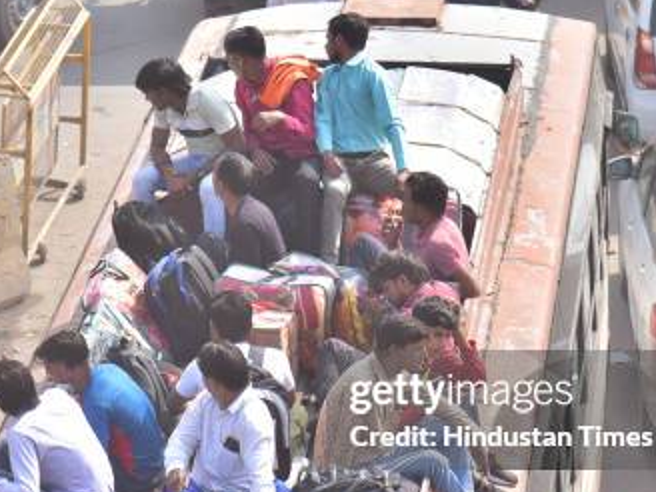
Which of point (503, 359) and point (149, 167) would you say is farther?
point (149, 167)

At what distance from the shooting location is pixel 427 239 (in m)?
8.93

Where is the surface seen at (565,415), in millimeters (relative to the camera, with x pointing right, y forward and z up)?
(994, 9109, -710)

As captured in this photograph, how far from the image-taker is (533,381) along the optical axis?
8617 mm

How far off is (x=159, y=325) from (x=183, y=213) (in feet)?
4.27

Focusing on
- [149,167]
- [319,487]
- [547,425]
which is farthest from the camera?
[149,167]

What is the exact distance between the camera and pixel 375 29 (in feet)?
39.5

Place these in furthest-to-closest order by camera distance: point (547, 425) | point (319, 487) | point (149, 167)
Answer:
point (149, 167) > point (547, 425) > point (319, 487)

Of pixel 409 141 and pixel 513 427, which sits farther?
pixel 409 141

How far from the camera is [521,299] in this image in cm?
915

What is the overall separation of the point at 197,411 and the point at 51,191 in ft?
27.2

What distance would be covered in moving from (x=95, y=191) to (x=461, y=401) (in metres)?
8.23

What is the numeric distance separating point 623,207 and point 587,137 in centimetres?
176

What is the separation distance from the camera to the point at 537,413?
836 centimetres

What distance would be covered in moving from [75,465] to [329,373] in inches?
54.8

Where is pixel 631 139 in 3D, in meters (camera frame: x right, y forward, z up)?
(1.85, 13.34, 0.65)

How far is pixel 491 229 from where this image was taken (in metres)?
9.68

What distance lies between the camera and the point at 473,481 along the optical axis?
7.38 meters

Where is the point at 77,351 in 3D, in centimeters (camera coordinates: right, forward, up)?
(-88, 752, -37)

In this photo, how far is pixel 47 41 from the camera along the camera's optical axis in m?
14.7

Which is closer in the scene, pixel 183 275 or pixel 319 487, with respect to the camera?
pixel 319 487

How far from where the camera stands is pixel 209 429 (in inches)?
281

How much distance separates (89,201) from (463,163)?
5909 mm
